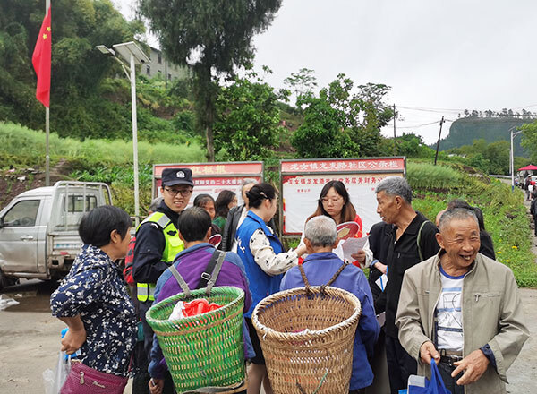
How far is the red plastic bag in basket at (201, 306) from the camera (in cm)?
197.4
